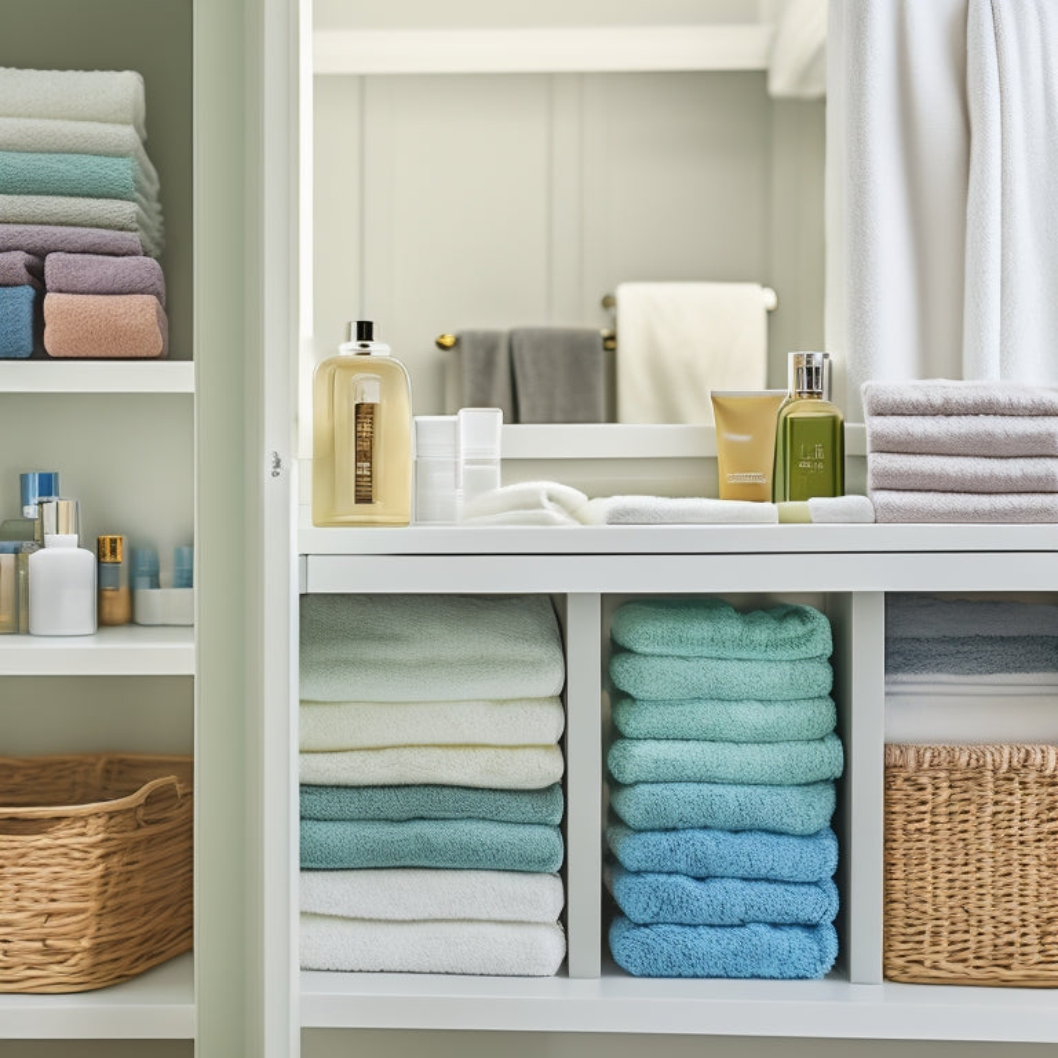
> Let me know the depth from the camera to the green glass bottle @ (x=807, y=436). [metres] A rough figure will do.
Roughly 1.8 m.
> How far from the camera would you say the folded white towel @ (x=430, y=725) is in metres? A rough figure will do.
It's 1.7 m away.
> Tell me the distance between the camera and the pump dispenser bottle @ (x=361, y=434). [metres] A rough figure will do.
It's 1.7 m away.
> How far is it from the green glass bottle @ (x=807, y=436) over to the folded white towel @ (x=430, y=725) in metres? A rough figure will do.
Best guess: 0.5 m.
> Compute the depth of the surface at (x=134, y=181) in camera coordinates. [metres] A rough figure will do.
The camera is 1.9 m from the surface at (x=134, y=181).
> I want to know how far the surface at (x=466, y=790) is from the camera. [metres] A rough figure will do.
1.7 m.
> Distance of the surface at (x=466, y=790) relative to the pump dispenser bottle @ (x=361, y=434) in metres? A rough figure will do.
My estimate is 0.4 m.
